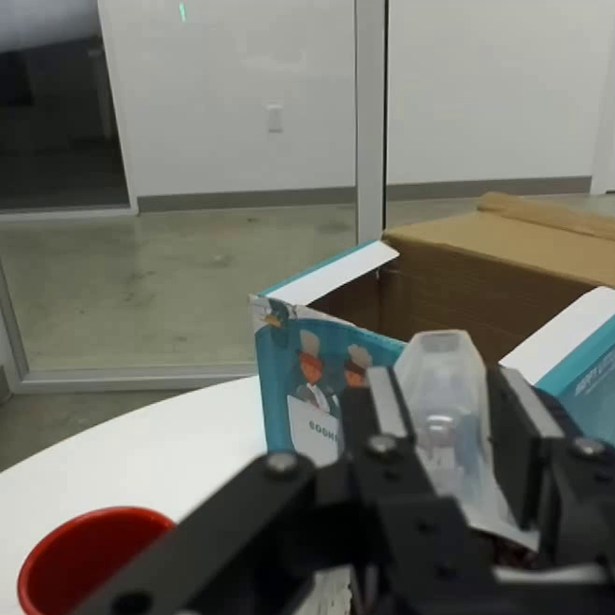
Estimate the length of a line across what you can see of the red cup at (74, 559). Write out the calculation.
Real span ≈ 8.4 cm
Edges: (20, 606), (137, 507)
Span in pixels = √((137 - 20)² + (606 - 507)²) = 153 px
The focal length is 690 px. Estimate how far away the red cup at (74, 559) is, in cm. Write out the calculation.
Depth = focal length · real span / span in pixels = 690 · 8.4 / 153 = 37.9 cm
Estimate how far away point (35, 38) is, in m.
2.254
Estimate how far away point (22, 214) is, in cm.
251.9
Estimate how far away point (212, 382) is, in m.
2.236
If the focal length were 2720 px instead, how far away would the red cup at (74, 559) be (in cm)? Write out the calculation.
Depth = focal length · real span / span in pixels = 2720 · 8.4 / 153 = 149.3 cm
